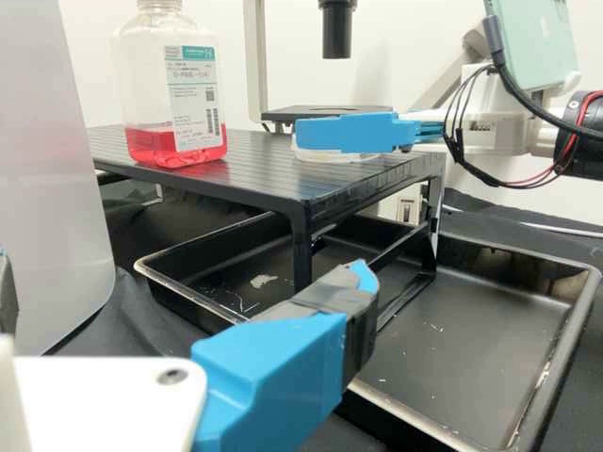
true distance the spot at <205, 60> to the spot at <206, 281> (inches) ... 9.4
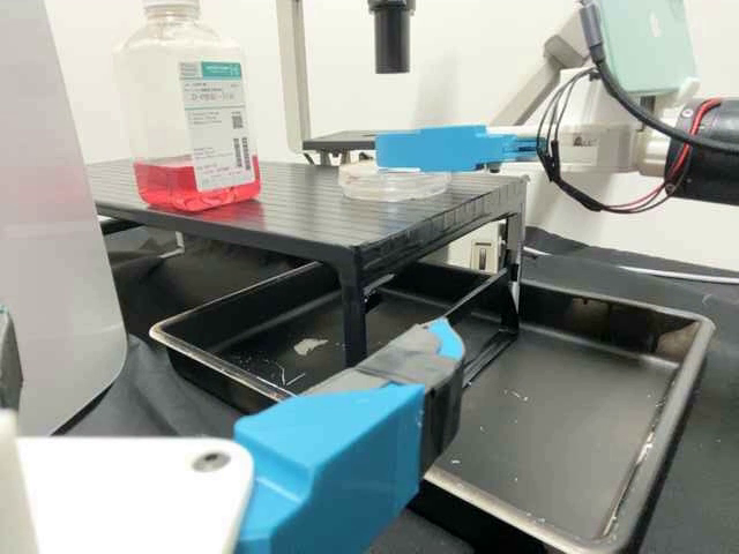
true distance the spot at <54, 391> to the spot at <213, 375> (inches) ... 4.1
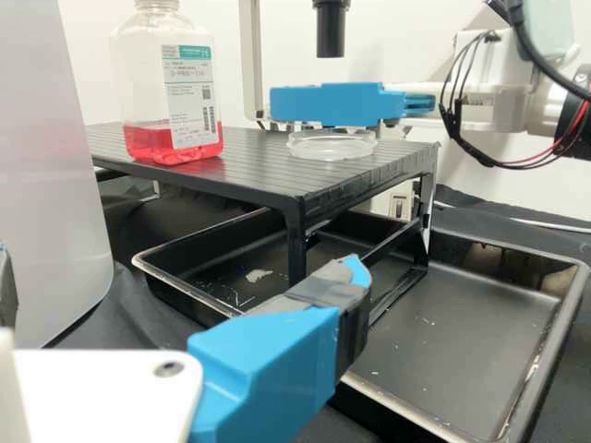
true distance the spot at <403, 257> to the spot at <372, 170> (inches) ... 8.3
